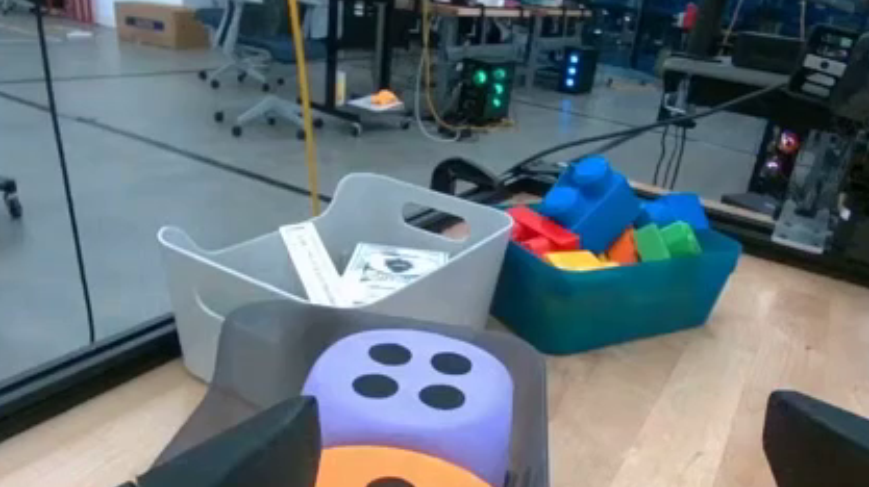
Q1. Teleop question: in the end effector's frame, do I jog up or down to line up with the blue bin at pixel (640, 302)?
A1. down

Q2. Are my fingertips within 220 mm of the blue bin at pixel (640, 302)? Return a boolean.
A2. false

